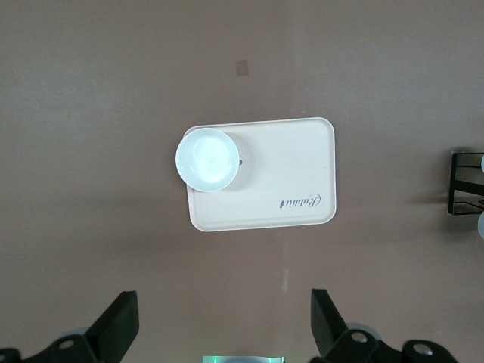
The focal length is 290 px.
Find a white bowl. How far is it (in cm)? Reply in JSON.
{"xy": [207, 159], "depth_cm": 58.3}
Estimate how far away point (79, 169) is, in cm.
60.3
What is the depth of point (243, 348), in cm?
66.8
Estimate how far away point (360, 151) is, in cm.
60.0
